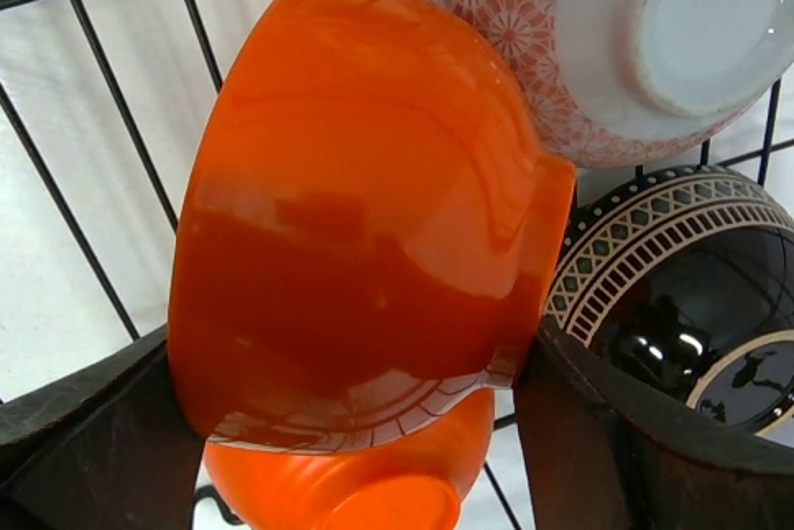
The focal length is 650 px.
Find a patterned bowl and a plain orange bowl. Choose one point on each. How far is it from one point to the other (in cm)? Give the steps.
Patterned bowl: pixel (689, 280), depth: about 20.5 cm
Plain orange bowl: pixel (378, 201), depth: about 10.4 cm
Difference in the image plane: about 10.0 cm
Depth difference = 20.5 - 10.4 = 10.1 cm
Total distance = sqrt(difference in the image plane^2 + depth difference^2) = sqrt(10.0^2 + 10.1^2) = 14.2 cm
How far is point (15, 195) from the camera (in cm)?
19.9
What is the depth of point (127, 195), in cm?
20.8
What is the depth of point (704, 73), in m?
0.15
